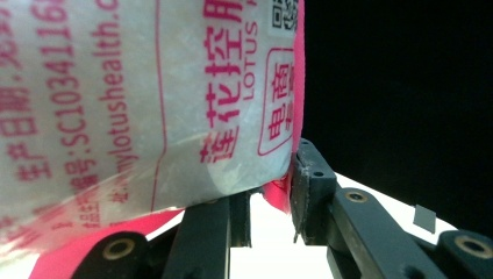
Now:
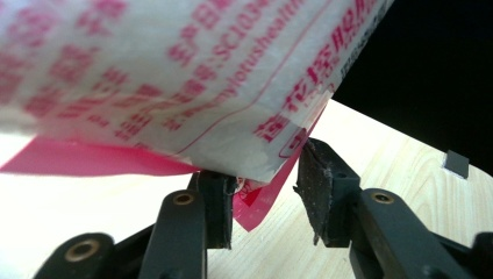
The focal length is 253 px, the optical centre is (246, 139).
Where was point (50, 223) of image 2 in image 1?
out of view
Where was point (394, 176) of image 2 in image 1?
hidden
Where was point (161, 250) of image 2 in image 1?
on the gripper
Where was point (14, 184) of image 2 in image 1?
out of view
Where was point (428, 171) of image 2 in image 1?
hidden
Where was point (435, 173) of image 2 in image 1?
hidden
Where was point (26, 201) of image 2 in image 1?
out of view
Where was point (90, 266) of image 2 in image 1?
on the gripper
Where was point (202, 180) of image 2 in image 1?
on the gripper
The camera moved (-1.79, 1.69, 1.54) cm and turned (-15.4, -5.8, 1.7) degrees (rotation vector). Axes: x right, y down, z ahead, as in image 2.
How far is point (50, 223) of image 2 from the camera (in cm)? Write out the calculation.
Same point in image 1: out of view, so can't triangulate
Depth by eye ≈ 13.4 cm
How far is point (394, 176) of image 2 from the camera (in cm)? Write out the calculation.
Same point in image 1: hidden, so can't triangulate
Depth by eye ≈ 22.4 cm
